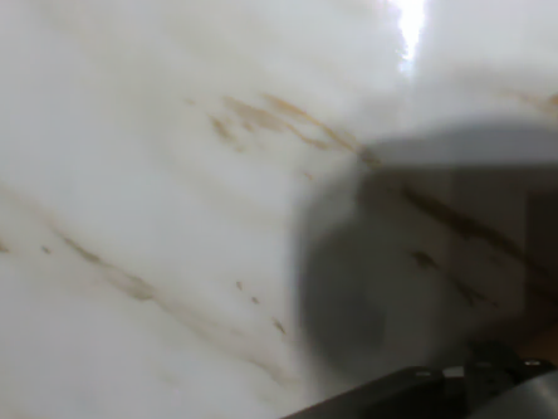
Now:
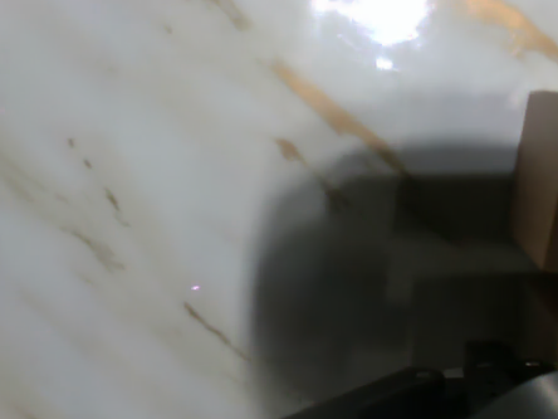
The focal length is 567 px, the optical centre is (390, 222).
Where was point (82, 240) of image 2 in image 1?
[258, 365]
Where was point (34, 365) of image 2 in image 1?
out of view
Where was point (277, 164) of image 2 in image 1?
[416, 274]
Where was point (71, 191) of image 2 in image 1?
[244, 326]
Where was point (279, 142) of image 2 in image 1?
[416, 255]
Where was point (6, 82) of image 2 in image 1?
[179, 245]
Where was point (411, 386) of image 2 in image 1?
on the gripper
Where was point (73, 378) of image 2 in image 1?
out of view
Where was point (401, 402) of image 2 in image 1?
on the gripper
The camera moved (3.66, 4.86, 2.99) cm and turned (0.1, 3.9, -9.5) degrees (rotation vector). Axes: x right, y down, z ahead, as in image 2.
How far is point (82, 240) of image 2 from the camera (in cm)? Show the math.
Same point in image 1: (258, 365)
Lens distortion: small
With the camera's turn undone = (258, 365) rotated by (-0.1, -3.9, 9.5) degrees = (194, 341)
Disparity in x = 194 - 82 = 112 px
Pixels from centre = 194 - 390 = -196 px
Depth = (focal length · move right - pixels from centre · move ahead) / disparity = (567 · 3.66 - (-196) · 2.99) / 112 = (2075.22 - (-586.04)) / 112 = 2661.26 / 112 = 23.8 cm
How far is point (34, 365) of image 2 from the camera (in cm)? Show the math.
Same point in image 1: out of view, so can't triangulate
Depth ≈ 25.4 cm
